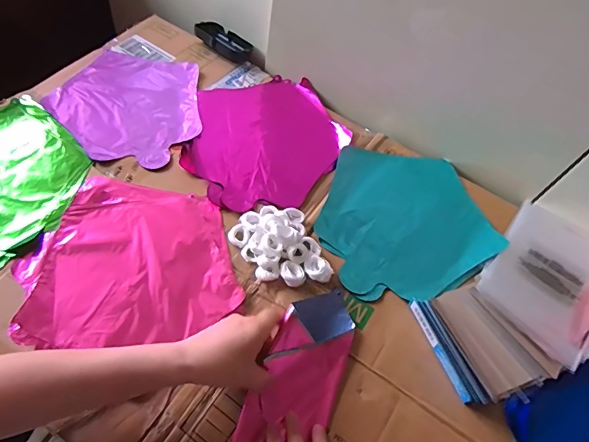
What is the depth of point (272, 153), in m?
0.606
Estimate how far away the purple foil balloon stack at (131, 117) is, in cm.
64.5
